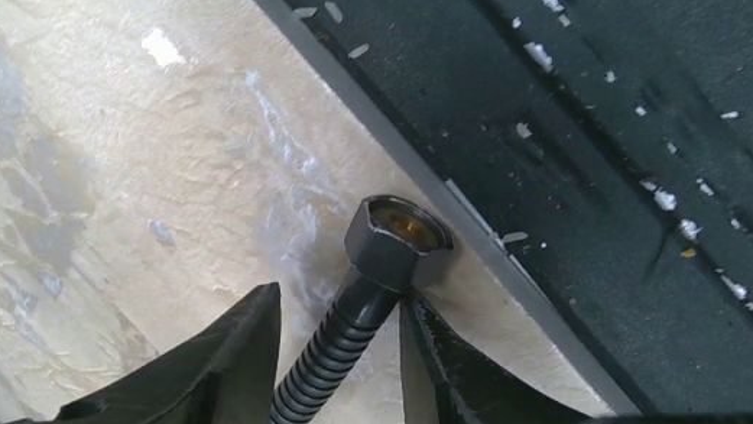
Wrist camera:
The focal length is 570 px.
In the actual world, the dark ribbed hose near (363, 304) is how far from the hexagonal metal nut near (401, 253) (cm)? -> 1.8 cm.
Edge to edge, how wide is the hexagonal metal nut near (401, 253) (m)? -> 0.026 m.
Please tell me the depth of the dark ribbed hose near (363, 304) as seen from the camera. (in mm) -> 140 mm.
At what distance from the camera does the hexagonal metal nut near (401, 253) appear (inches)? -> 5.2 in.
